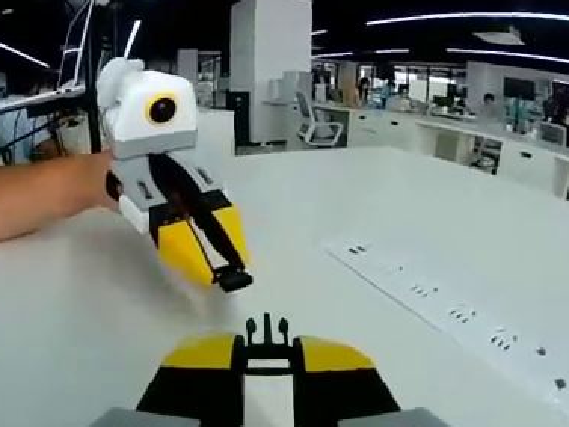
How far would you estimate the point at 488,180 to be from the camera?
62.2cm

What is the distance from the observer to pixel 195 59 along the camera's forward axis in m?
5.155

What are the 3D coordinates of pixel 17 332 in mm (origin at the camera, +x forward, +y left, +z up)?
(165, 200, -94)

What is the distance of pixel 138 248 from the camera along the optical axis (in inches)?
12.22

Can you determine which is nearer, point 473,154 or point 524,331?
point 524,331

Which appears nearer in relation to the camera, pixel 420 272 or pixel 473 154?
pixel 420 272

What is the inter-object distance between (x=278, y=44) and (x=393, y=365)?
5057 millimetres

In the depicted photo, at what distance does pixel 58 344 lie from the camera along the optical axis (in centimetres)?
16.7

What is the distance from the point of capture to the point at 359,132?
2.866 m

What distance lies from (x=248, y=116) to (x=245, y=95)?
1.117 feet

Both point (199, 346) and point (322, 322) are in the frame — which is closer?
point (199, 346)

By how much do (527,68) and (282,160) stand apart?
5.505 metres

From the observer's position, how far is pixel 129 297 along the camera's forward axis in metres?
0.230

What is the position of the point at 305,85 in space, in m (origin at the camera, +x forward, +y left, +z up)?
(3.788, -0.278, 1.615)

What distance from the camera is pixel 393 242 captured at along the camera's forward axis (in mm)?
342

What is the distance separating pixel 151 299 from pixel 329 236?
0.204 m

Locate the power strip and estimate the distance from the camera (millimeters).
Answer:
(462,322), 210 millimeters

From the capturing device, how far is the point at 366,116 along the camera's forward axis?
9.122 feet
